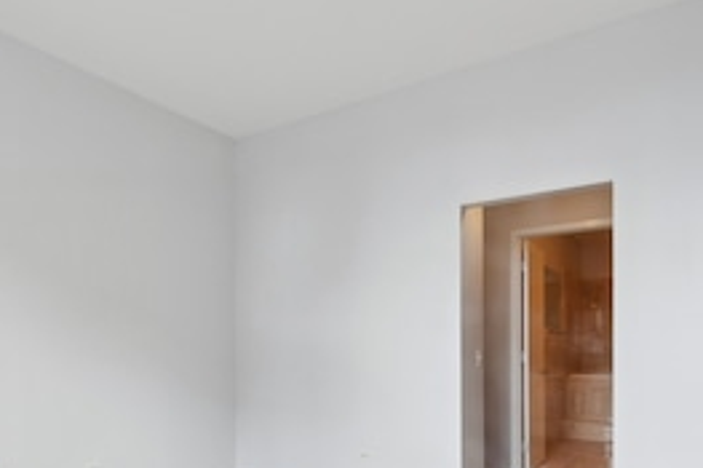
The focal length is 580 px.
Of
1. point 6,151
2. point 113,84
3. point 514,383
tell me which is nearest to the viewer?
point 6,151

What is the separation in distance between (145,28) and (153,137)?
1107 millimetres

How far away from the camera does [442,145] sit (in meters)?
4.49

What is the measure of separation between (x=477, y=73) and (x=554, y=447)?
14.9 feet

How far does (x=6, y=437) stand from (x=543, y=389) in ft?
17.9

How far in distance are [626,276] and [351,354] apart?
192 cm

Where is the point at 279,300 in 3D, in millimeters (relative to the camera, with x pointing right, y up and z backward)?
(-670, -623, -4982)

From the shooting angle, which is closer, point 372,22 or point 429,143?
point 372,22

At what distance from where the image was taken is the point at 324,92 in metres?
4.72

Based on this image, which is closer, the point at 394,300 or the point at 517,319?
the point at 394,300

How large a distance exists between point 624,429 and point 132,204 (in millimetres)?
3576

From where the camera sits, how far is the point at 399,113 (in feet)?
15.5

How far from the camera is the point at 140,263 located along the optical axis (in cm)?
422

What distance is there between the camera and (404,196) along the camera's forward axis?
456cm

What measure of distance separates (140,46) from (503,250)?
143 inches

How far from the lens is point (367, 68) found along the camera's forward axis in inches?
173

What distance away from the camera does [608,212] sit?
16.7ft

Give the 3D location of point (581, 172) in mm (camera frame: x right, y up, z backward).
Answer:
(1342, 301, -4009)

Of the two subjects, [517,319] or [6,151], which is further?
[517,319]

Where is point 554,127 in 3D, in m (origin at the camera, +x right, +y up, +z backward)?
(1.20, 0.59, -4.13)

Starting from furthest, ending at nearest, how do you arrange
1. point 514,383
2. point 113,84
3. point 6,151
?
point 514,383
point 113,84
point 6,151

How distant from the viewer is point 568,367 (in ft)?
25.0

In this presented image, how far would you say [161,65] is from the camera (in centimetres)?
407
